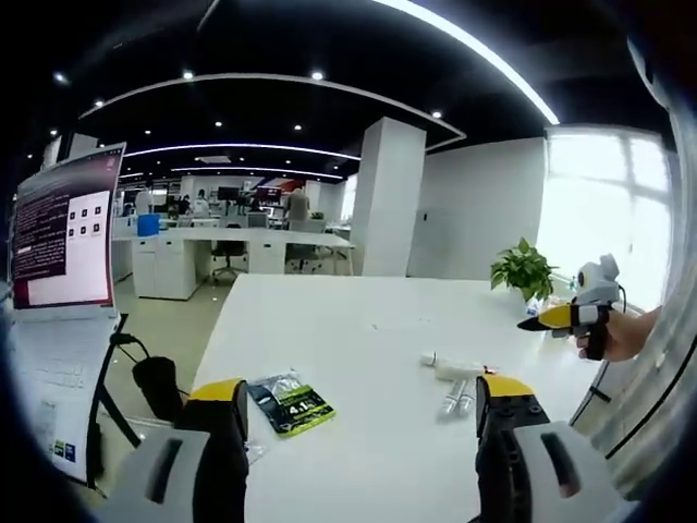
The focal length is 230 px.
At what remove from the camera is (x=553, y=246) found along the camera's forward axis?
1.836m

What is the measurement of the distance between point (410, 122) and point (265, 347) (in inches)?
133.12

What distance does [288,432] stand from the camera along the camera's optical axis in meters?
0.292

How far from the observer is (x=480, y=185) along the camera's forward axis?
8.991 feet

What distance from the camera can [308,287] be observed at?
3.267ft

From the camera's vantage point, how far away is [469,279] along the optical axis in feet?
9.708

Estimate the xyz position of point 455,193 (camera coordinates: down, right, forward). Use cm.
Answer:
(-127.4, 149.4, 317.7)

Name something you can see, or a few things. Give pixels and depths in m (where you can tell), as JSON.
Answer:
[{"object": "small clear skincare tubes", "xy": [457, 387]}, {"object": "green packet", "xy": [289, 400], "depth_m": 0.363}]

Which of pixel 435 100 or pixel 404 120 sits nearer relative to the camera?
pixel 435 100

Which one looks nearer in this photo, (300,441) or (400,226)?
(300,441)

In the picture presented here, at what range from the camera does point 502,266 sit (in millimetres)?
1092

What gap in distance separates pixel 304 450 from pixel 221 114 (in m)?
4.371

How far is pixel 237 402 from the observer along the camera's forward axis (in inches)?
2.96

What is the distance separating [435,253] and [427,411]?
11.436 feet

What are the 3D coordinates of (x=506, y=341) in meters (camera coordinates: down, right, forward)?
(0.233, 0.526, 0.673)

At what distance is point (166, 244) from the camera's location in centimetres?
179.9

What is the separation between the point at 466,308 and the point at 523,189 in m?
2.244

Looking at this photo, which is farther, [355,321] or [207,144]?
[207,144]
